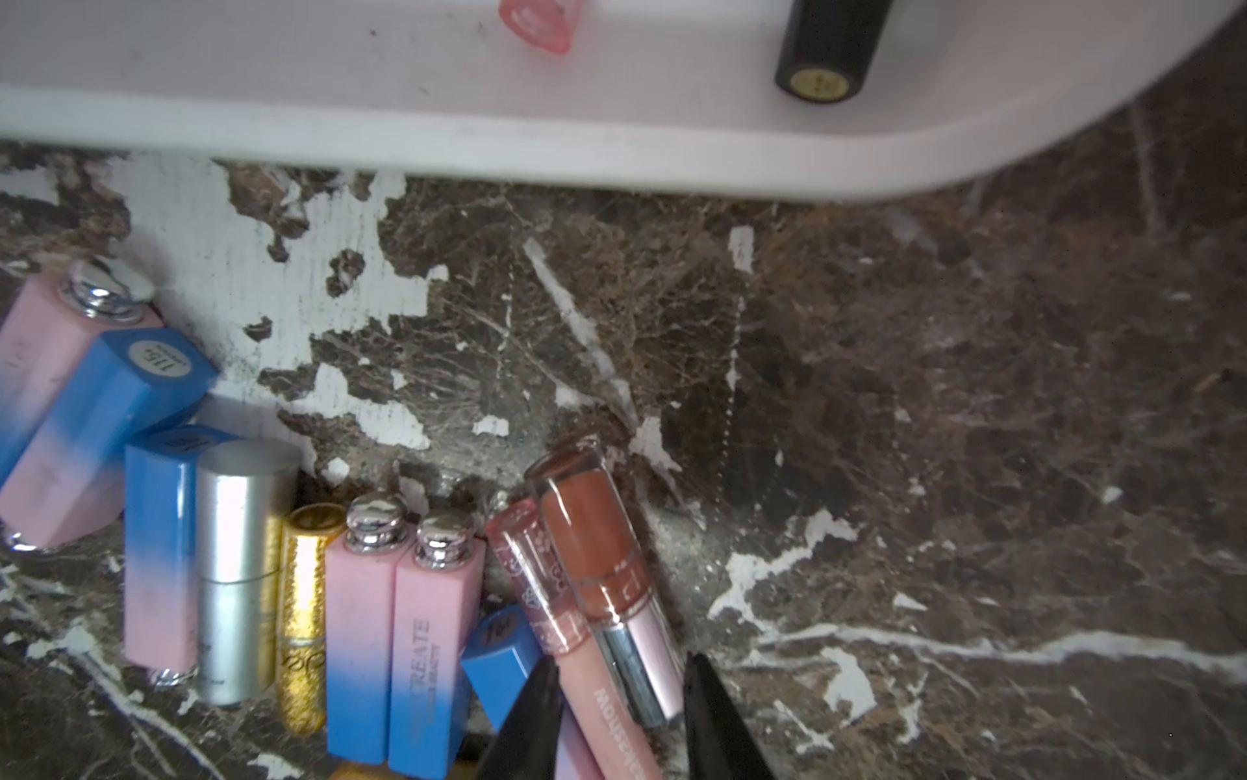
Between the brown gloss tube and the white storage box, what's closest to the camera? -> The white storage box.
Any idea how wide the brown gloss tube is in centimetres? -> 2.0 cm.
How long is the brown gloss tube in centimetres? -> 7.9 cm.
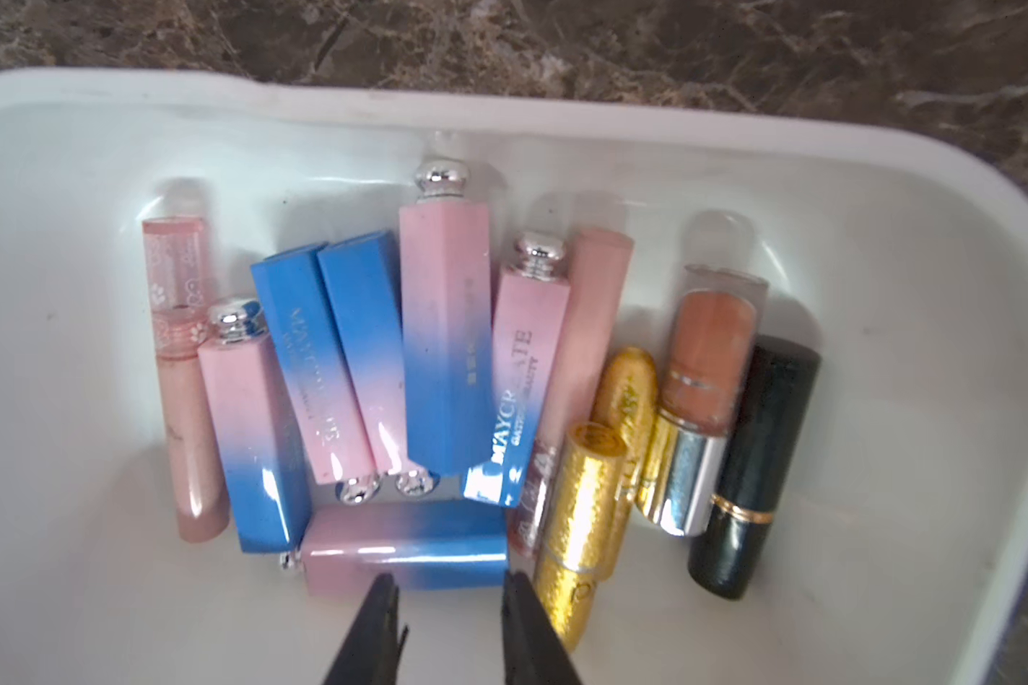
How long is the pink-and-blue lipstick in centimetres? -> 6.9 cm.
